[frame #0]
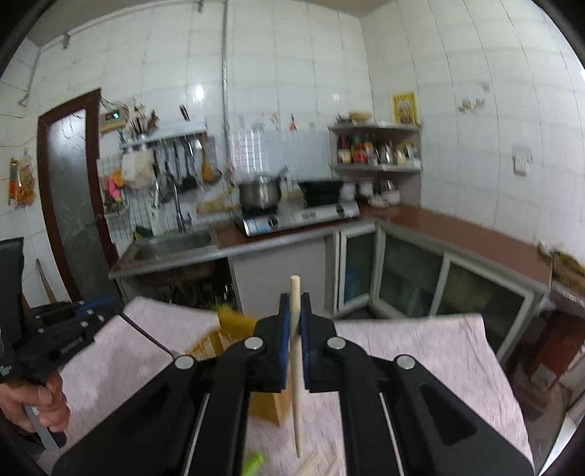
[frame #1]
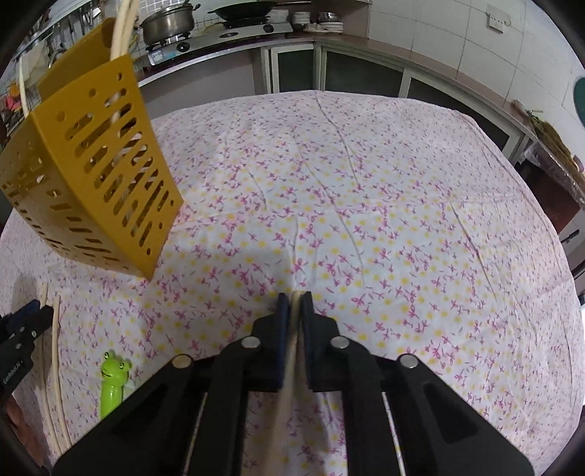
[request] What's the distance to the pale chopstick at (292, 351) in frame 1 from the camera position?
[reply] approx. 4.2 in
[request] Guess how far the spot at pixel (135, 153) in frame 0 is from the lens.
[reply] approx. 40.4 in
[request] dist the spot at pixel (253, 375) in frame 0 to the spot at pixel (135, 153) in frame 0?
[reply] approx. 56.8 in
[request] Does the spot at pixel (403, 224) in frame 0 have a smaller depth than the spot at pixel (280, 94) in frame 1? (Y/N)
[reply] N
